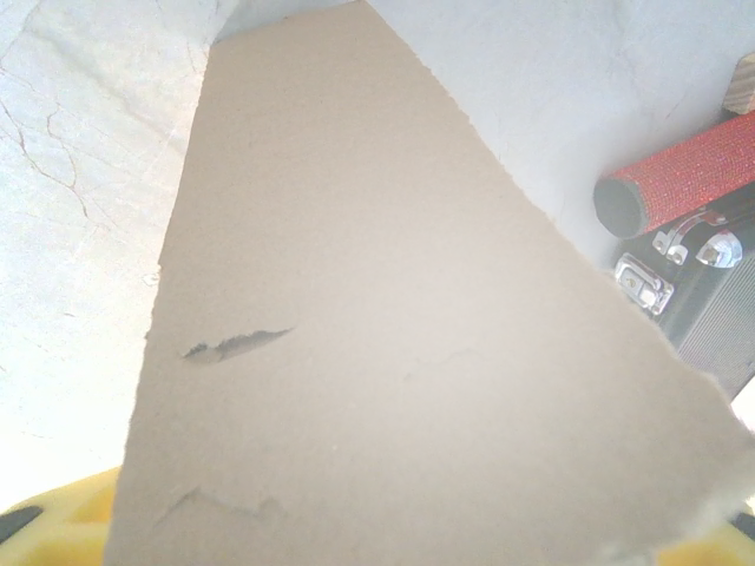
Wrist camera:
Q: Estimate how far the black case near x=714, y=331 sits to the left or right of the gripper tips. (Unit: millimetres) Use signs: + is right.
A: 240
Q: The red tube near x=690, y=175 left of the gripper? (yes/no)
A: No
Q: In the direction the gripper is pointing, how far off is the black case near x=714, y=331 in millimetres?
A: 204
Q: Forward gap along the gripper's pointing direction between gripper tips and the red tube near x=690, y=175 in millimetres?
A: 180
